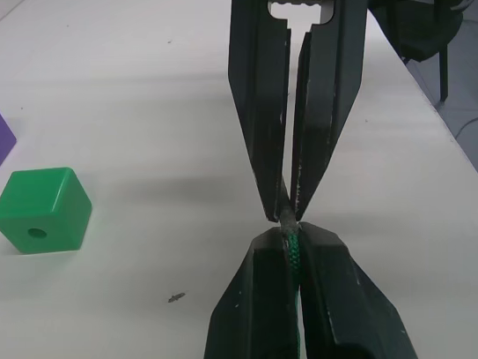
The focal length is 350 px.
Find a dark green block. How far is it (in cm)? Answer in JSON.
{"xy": [42, 210], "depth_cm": 14.7}
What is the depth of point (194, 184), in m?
0.192
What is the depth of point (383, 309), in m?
0.067
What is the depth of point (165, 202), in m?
0.185
